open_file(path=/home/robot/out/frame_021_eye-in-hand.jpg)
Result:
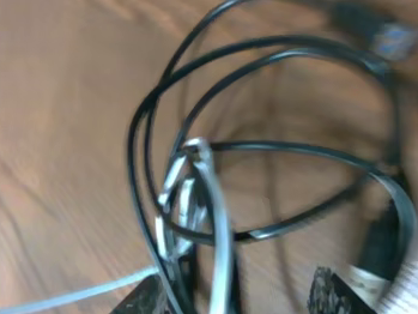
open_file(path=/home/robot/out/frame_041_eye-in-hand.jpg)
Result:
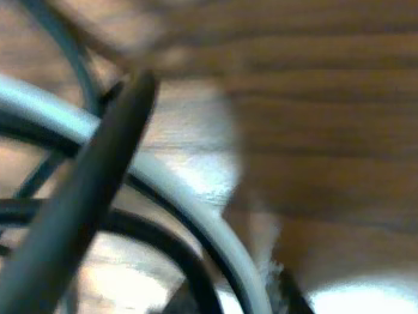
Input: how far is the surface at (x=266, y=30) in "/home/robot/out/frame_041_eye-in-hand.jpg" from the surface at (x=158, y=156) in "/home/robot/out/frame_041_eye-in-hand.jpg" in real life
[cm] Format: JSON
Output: {"estimate_cm": 3.7}
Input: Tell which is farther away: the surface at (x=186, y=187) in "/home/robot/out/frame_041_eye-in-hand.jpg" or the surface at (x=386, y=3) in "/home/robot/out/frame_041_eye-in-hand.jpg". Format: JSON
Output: {"estimate": "surface at (x=186, y=187) in \"/home/robot/out/frame_041_eye-in-hand.jpg\""}
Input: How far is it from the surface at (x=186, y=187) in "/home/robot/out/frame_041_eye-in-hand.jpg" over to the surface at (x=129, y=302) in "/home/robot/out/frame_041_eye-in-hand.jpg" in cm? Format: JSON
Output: {"estimate_cm": 4.2}
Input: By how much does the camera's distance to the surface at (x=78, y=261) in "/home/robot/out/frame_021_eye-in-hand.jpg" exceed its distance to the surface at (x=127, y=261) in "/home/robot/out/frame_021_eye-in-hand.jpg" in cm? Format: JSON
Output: {"estimate_cm": 4.6}
